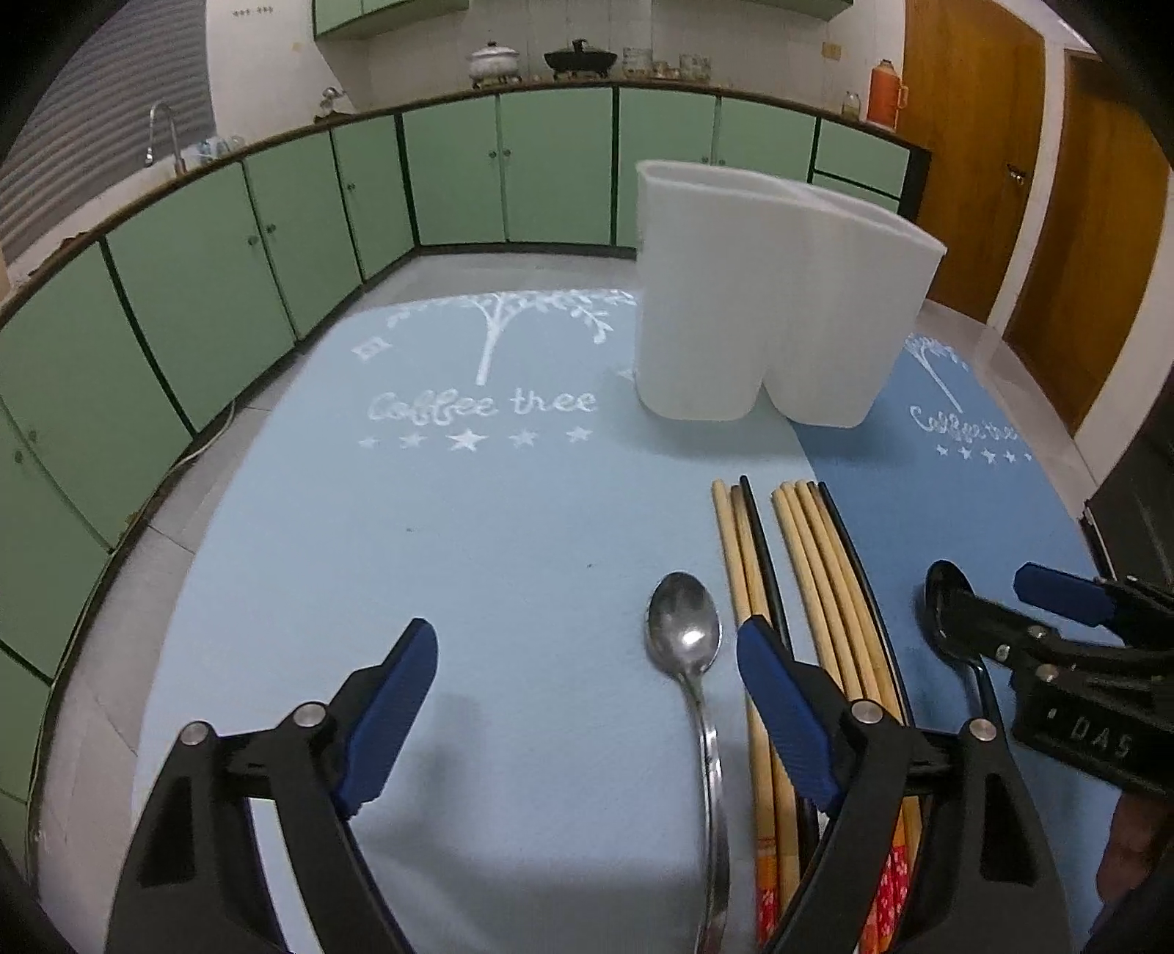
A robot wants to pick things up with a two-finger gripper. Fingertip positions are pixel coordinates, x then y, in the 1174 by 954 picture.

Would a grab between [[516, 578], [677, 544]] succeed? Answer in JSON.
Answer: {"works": false, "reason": "misses"}

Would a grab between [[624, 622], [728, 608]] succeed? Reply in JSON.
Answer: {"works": true}

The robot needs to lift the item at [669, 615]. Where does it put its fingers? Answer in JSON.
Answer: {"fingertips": [[614, 639], [743, 618]]}

